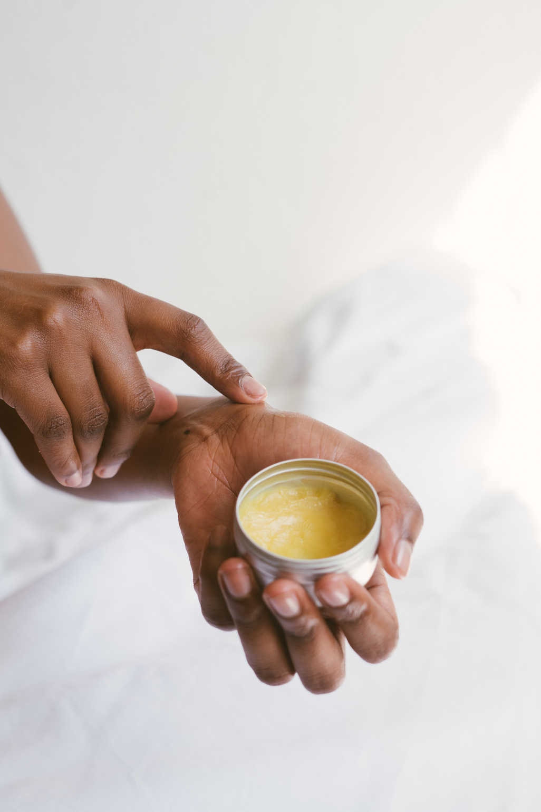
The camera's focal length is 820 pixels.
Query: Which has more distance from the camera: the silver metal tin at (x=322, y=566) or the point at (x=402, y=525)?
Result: The point at (x=402, y=525).
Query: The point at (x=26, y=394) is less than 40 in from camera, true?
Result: Yes.
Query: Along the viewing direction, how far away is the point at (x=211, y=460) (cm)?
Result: 50.1 cm.
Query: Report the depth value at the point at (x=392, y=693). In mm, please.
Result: 512 mm.
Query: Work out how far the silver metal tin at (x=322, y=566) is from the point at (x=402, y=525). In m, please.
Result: 0.073 m.
